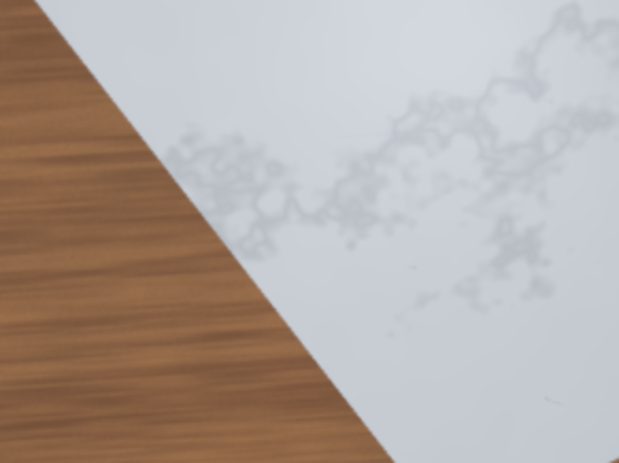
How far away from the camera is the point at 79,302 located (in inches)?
11.15

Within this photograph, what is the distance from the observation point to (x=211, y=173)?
0.880 ft

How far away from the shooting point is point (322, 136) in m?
0.265

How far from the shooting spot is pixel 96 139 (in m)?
0.265

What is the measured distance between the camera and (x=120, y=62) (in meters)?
0.257

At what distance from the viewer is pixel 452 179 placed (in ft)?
0.884

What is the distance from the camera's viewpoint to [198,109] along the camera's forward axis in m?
0.262

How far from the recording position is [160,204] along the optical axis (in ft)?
0.893

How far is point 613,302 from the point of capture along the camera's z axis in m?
0.284
